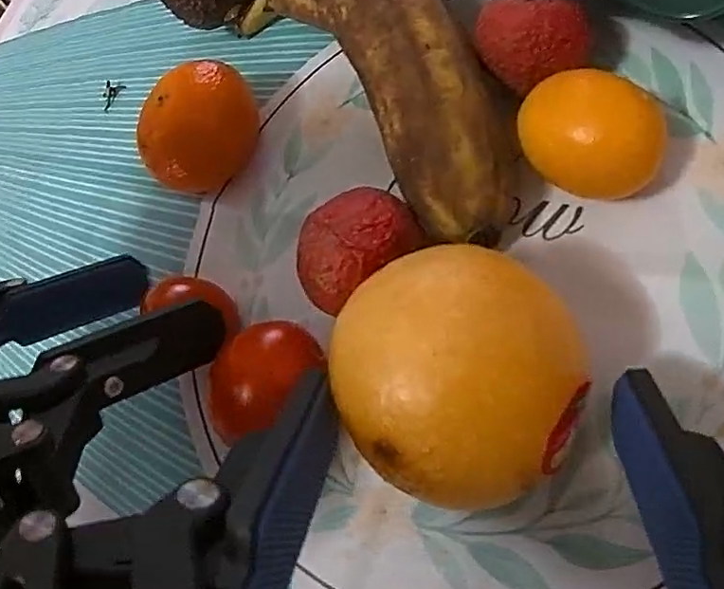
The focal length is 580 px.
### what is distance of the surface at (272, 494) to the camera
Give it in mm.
about 86 mm

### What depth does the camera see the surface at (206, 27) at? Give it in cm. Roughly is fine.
about 22 cm

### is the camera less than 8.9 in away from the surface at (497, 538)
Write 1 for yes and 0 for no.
1

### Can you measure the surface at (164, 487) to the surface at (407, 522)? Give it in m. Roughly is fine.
about 0.09 m

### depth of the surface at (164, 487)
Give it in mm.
about 183 mm

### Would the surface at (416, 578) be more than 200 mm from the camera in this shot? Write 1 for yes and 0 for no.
0

